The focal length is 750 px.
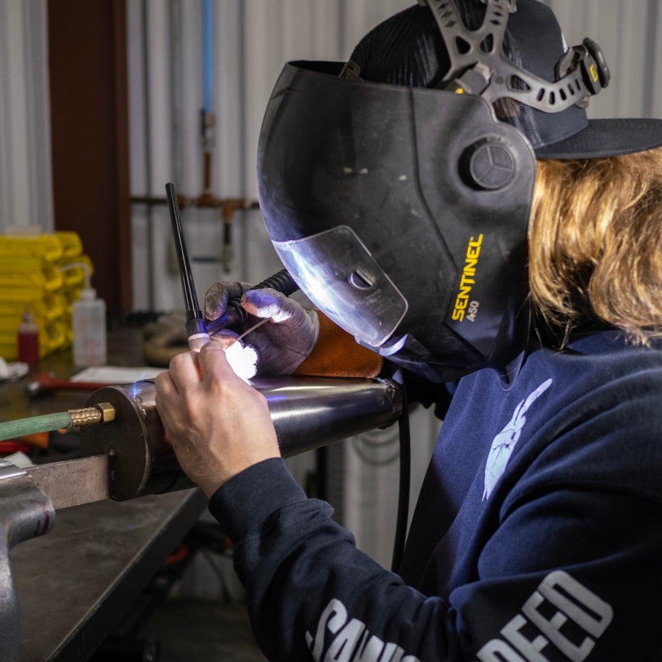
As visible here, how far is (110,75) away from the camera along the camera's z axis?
287 centimetres

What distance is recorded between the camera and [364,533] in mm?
2967

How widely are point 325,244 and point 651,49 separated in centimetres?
238

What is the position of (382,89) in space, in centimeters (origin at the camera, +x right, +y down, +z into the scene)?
(5, -22, 68)

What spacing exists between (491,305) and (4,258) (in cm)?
190

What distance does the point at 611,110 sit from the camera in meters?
2.67

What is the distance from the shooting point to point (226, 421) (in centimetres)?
76

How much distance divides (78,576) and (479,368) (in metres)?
0.65

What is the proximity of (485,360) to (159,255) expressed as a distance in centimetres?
231

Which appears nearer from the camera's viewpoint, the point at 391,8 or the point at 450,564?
the point at 450,564

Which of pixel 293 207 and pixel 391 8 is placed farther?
pixel 391 8

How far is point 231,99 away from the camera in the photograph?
2.79 m

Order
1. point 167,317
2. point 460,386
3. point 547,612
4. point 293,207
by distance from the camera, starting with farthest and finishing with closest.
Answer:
point 167,317 > point 460,386 > point 293,207 > point 547,612

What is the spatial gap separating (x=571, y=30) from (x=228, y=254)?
4.71 feet

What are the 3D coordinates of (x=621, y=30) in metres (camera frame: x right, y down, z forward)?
(1.00, -1.03, 2.61)

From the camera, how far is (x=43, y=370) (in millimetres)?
2166

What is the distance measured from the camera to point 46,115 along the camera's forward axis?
9.56ft

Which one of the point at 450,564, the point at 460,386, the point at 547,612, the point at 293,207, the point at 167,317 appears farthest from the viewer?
the point at 167,317

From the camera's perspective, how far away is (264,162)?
29.6 inches

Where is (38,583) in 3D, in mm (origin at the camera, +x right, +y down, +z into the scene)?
(-401, 346, 1025)

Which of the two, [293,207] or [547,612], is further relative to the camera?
[293,207]

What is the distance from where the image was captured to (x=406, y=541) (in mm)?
1116

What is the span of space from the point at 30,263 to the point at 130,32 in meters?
1.06
